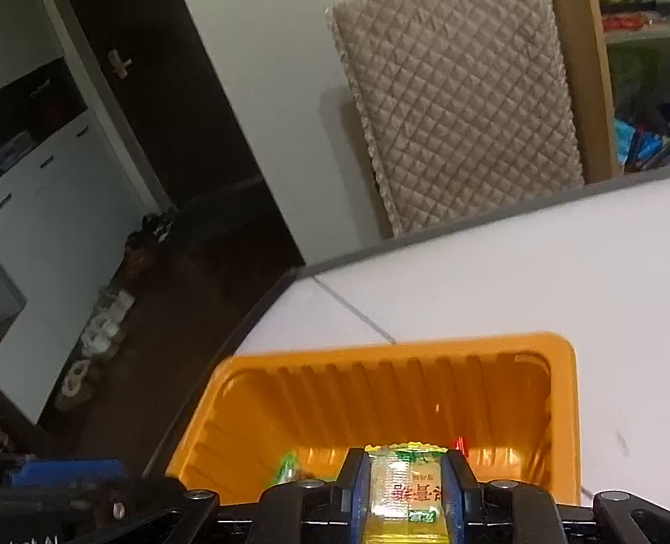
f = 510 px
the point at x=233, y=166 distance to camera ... 291.5cm
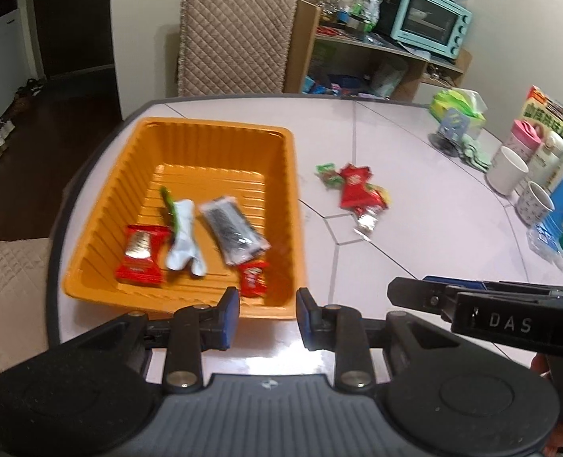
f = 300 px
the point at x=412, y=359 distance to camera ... 6.5cm
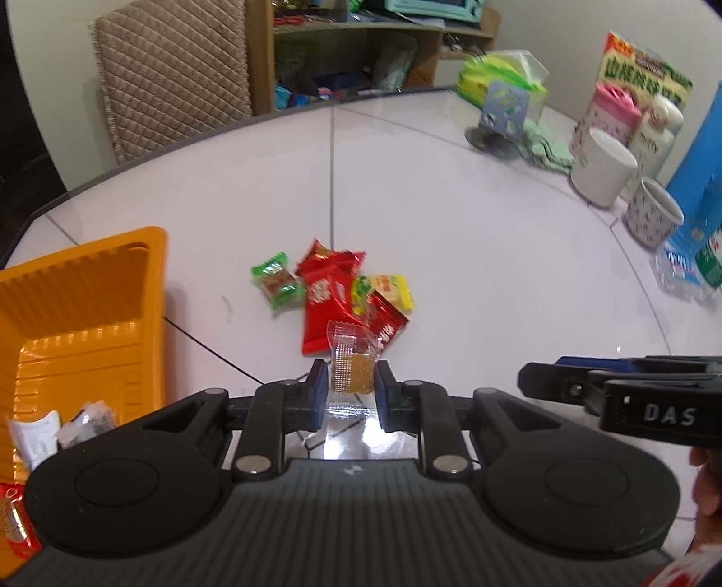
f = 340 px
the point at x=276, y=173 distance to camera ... 34.1cm
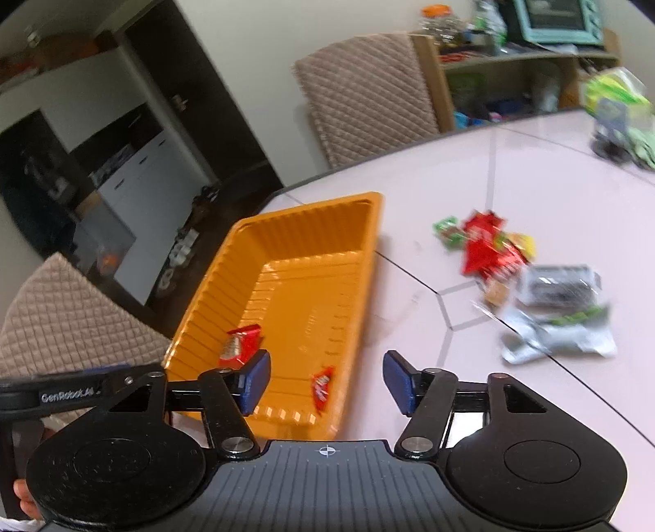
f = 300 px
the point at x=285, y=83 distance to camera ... 108.5cm
